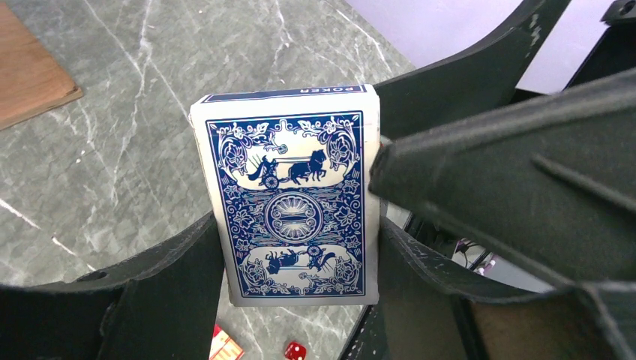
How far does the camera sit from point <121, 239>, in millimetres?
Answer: 328 mm.
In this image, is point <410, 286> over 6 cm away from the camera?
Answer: Yes.
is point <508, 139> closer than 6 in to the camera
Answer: Yes.
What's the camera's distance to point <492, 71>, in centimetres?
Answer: 15.7 cm.
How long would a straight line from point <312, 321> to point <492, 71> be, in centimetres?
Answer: 32.6 cm.
